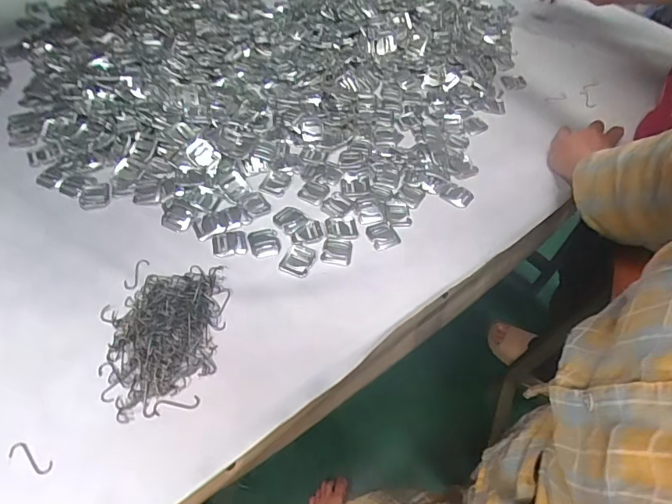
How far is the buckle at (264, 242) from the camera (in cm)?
49.2
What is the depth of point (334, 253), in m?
0.49
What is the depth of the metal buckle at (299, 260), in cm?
48.0
